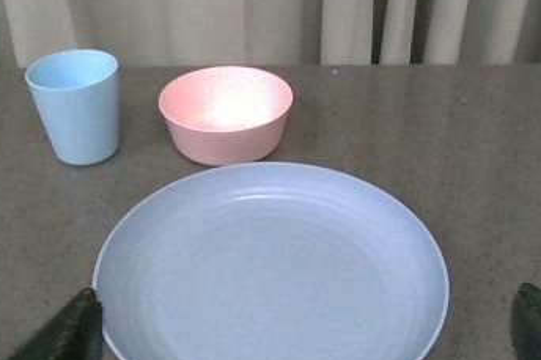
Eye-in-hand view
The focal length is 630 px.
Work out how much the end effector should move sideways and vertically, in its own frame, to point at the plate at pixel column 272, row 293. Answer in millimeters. The gripper should go 4 mm to the right and 213 mm down.
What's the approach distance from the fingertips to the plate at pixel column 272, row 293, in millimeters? Around 241 mm to go.
